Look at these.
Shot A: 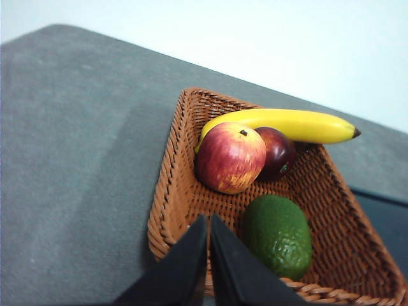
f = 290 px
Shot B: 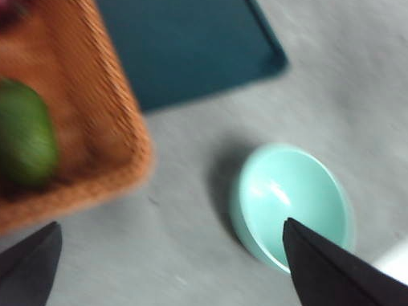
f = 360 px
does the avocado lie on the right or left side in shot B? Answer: left
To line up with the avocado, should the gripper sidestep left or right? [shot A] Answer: right
